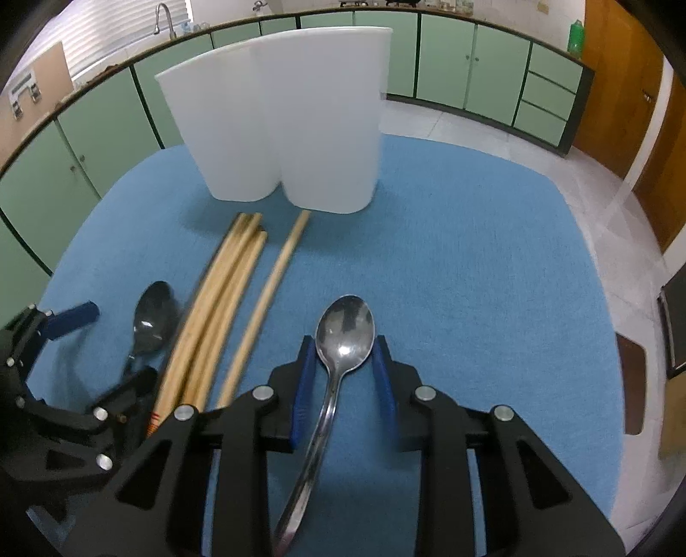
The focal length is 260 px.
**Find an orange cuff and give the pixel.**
There isn't an orange cuff in this view.

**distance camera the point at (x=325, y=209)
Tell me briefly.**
Roughly 187 mm from the viewpoint.

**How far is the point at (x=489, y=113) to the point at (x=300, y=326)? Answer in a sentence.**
That's roughly 1968 mm.

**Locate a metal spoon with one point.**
(x=343, y=334)

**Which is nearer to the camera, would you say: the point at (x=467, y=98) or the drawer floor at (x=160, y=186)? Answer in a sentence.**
I'd need a view that shows the drawer floor, and this one doesn't.

